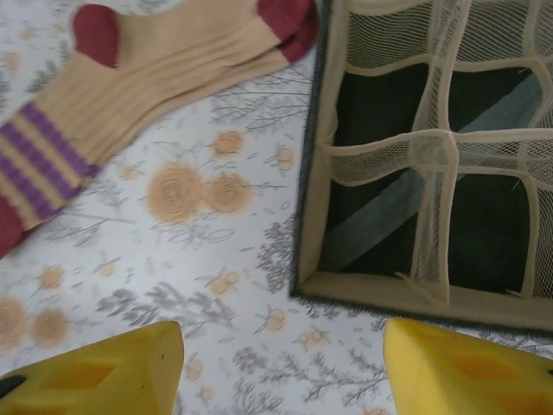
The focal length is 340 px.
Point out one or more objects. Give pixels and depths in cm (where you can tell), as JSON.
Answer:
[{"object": "tan sock", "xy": [165, 70], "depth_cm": 25.9}, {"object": "organizer", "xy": [432, 156]}]

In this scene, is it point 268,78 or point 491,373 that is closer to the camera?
point 491,373

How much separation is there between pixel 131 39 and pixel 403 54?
20.4 centimetres

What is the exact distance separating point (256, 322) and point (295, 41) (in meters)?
0.204

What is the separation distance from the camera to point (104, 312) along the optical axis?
0.254 metres

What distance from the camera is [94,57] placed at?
0.260 metres

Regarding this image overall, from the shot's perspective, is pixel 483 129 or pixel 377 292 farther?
pixel 483 129

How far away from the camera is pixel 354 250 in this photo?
0.230m

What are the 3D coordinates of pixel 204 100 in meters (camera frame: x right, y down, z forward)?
(-0.058, -0.083, 0.263)

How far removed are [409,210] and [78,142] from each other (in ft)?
0.829

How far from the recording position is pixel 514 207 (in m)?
0.216

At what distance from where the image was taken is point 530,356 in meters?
0.068

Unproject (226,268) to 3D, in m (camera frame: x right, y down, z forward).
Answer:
(-0.038, 0.045, 0.246)

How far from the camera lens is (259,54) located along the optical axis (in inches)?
9.69

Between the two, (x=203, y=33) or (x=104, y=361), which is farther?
(x=203, y=33)

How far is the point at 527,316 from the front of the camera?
0.468 ft

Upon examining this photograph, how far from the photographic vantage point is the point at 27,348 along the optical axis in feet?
0.848

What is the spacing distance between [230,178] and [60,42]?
0.195 meters
